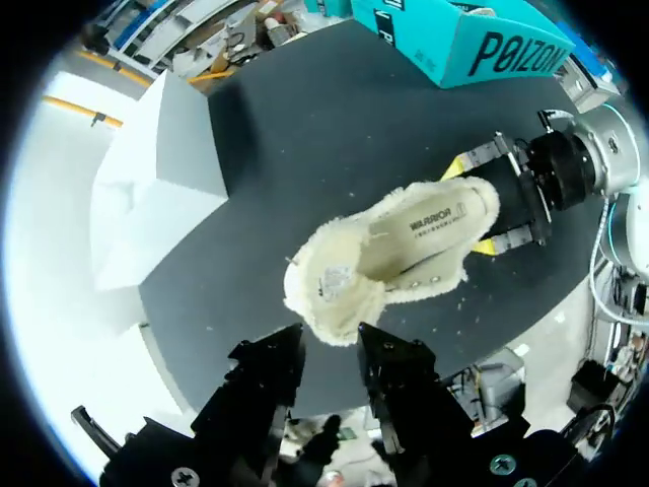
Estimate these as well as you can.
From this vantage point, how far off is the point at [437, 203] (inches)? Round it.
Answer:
About 9in from the camera.
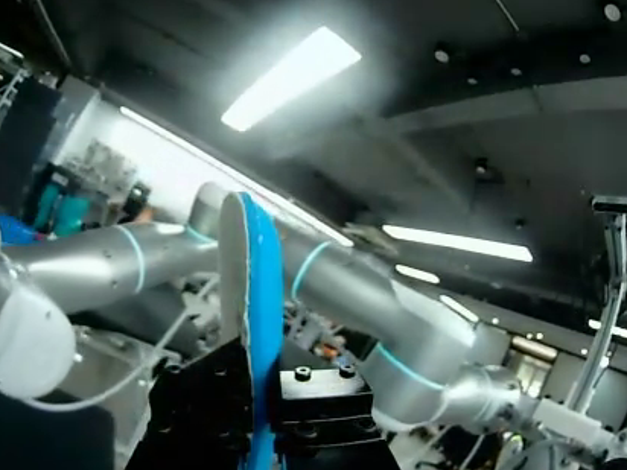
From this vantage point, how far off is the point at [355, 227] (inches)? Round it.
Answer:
About 208in from the camera.
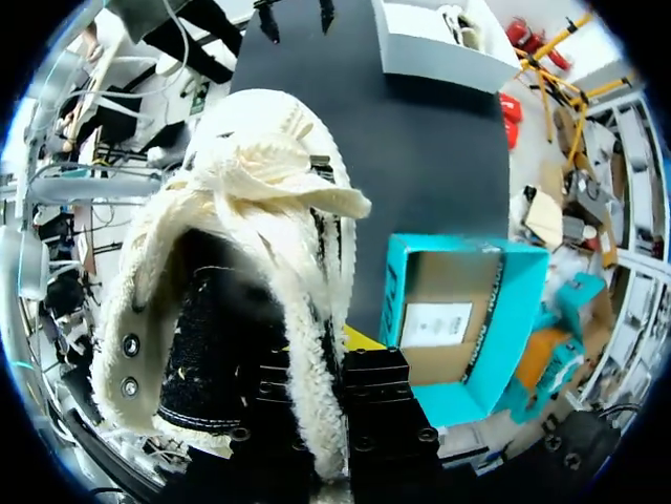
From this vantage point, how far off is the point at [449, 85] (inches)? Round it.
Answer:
About 14in from the camera.
